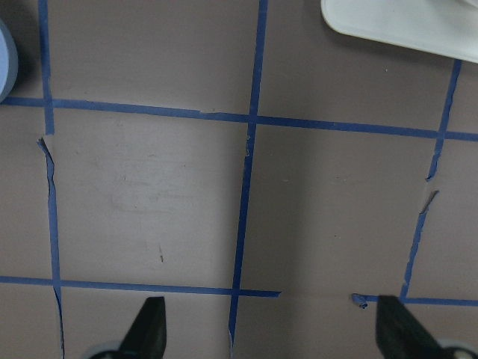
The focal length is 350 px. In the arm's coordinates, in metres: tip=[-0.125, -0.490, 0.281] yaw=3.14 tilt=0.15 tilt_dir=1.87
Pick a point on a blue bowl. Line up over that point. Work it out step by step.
Blue bowl: at (9, 57)
Going straight down, the gripper lands at: (240, 169)
Offset right in the picture ≈ -0.238 m
Offset up in the picture ≈ 0.132 m
Picture right, in the arm's axes = (cos(yaw), sin(yaw)) = (cos(3.14), sin(3.14)) = (-1.000, 0.002)
Picture up, in the arm's axes = (-sin(yaw), cos(yaw)) = (-0.002, -1.000)
Move = offset right · picture right + offset up · picture up = -0.238 · (-1.000, 0.002) + 0.132 · (-0.002, -1.000) = (0.238, -0.132) m
New position = tip + move = (-0.125, -0.490) + (0.238, -0.132) = (0.113, -0.622) m
Distance to move = √(0.238² + (-0.132)²) = 0.272 m
Lined up to begin with (within 0.02 m)? 0.272 ≥ 0.02, so no
